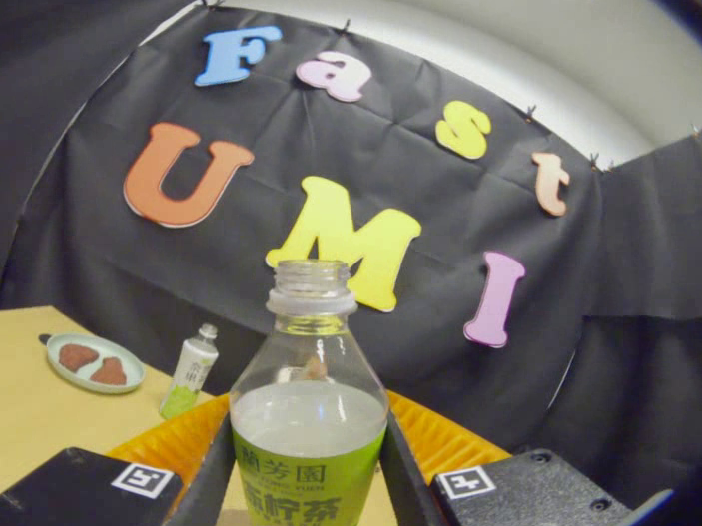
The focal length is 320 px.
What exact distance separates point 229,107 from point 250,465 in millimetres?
895

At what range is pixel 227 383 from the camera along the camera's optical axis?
65.0 cm

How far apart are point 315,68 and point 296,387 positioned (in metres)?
0.98

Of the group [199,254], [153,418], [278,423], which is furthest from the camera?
[199,254]

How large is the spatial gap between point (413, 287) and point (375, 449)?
0.70 meters

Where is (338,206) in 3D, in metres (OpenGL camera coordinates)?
(-0.030, 0.157, -0.767)

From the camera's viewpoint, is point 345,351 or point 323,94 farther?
point 323,94

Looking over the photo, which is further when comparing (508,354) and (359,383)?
(508,354)

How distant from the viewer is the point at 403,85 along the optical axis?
0.84 m

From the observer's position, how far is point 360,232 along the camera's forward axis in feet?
2.54

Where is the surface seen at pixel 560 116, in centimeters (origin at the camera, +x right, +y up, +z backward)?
(93.0, 71.2, -100.8)

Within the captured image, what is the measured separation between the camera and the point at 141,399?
44.2 cm

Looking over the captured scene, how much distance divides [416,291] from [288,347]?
705 millimetres

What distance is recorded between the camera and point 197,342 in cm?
46.1

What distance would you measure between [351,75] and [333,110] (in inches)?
6.69

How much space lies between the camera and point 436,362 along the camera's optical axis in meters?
0.77

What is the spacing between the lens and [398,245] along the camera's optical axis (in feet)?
2.60

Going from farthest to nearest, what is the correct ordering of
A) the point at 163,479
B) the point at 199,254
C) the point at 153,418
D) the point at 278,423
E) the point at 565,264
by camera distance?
the point at 565,264 → the point at 199,254 → the point at 153,418 → the point at 278,423 → the point at 163,479

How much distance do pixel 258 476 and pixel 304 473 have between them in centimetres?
2.2

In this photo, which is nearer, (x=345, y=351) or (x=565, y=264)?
(x=345, y=351)

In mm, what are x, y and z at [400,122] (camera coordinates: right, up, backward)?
(152, 456, -826)

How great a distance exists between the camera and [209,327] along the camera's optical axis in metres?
0.48

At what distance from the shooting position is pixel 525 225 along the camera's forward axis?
89.4cm
